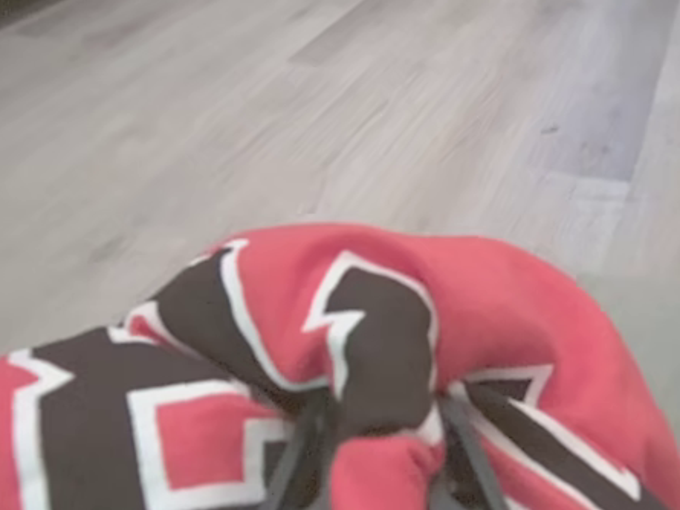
Of point <515, 61> and point <130, 246>, the more remote from the camera is point <515, 61>.
The distance from the camera to point <428, 52> exceeds that to point <243, 125> by 0.24 m.
Point <420, 173> lies at roughly 1.17 m from the camera.
The camera sees point <644, 238> at a depth of 0.99 m.
The real-world distance between point <243, 125> and point <515, 61> is approximately 0.56 m.
Measured from the camera, point <622, 115> is 1.29 m away.
